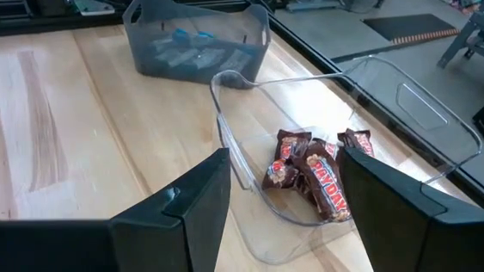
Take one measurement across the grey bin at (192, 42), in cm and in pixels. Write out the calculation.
Physical size ≈ 18.4 cm
Edge pixels: (124, 25), (264, 52)
Size in the image = √((264 - 124)² + (52 - 25)²) = 143 px
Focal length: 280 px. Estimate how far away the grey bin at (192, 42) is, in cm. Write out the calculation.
Distance from the camera = focal length · physical size / size in the image = 280 · 18.4 / 143 = 36.0 cm
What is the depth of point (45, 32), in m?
0.424
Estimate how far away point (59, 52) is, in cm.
39.8
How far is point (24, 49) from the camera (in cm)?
38.7
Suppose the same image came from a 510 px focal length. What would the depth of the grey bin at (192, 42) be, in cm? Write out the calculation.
Distance from the camera = focal length · physical size / size in the image = 510 · 18.4 / 143 = 65.6 cm
